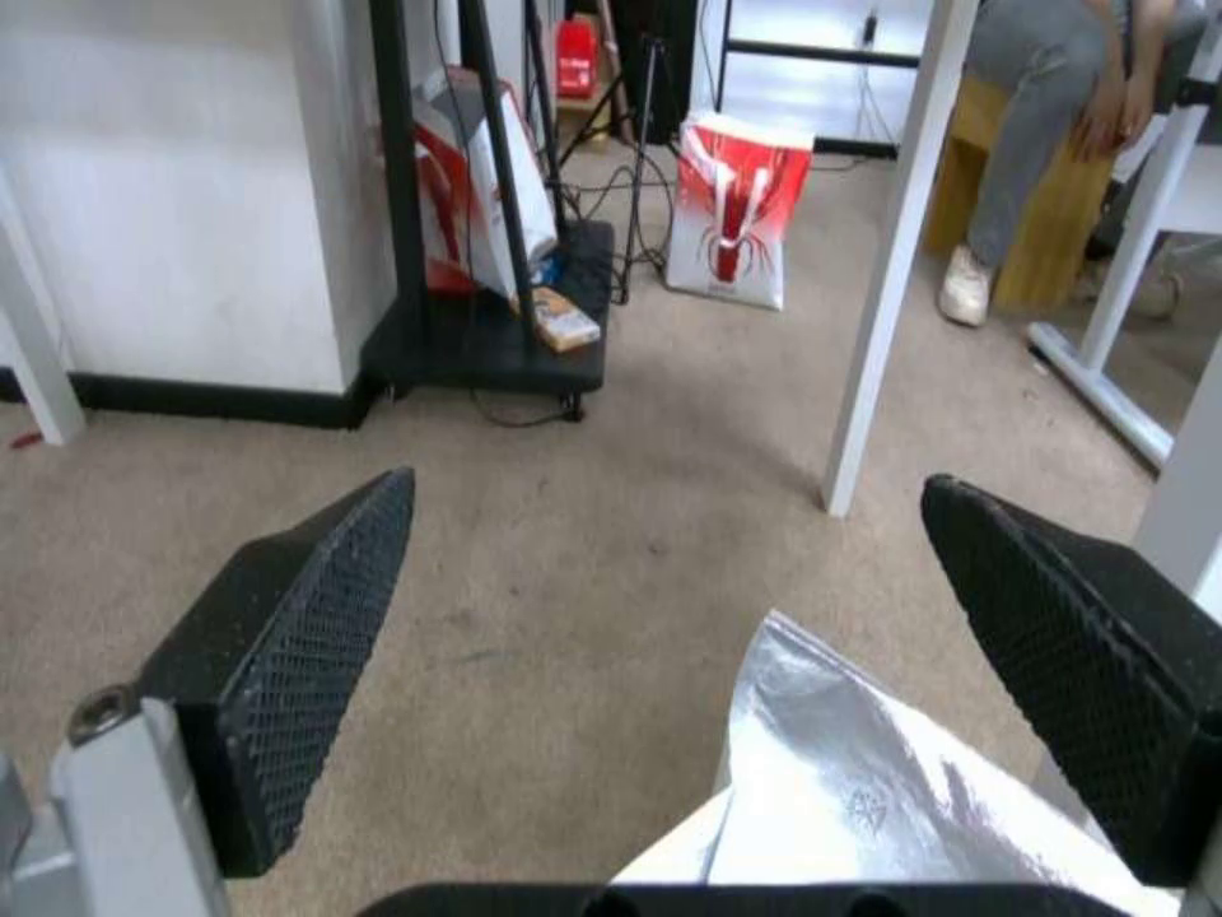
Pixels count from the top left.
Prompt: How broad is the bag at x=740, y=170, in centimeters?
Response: Around 26 centimeters.

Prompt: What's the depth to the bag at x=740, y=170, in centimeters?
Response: Around 141 centimeters.

